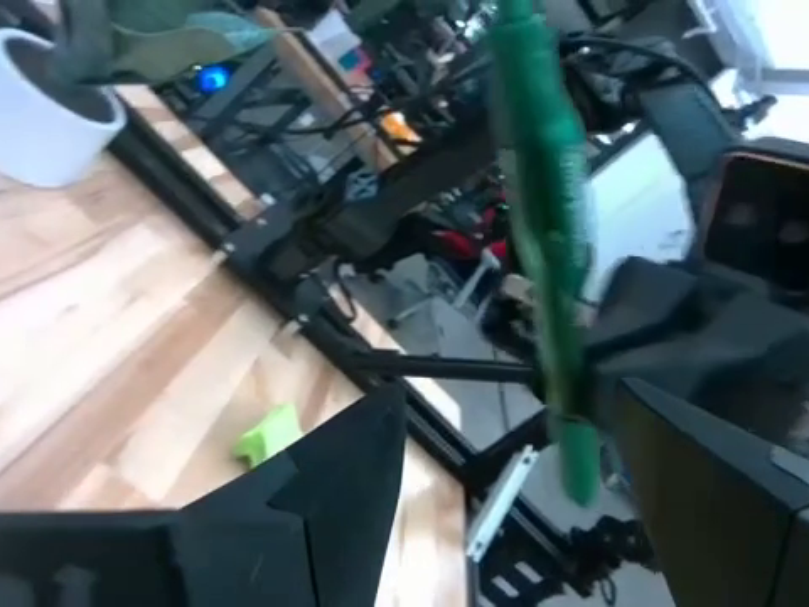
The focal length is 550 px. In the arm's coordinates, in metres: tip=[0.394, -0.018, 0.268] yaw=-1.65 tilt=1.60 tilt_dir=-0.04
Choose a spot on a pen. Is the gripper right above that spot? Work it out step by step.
Pen: at (545, 236)
Going straight down, the gripper lands: below the image
Error right in the image: about -0.020 m
Error up in the image: about 0.011 m
Image right, in the arm's axes = (cos(yaw), sin(yaw)) = (cos(-1.65), sin(-1.65)) = (-0.079, -0.997)
Image up, in the arm's axes = (-sin(yaw), cos(yaw)) = (0.997, -0.079)
Move = error right * image right + error up * image up = -0.020 * (-0.079, -0.997) + 0.011 * (0.997, -0.079) = (0.013, 0.019) m
Goal = tip + move = (0.394, -0.018) + (0.013, 0.019) = (0.407, 0.001) m
Distance to move = sqrt(0.013^2 + 0.019^2) = 0.023 m
Lined up (within 0.02 m)? 0.023 >= 0.02, so no
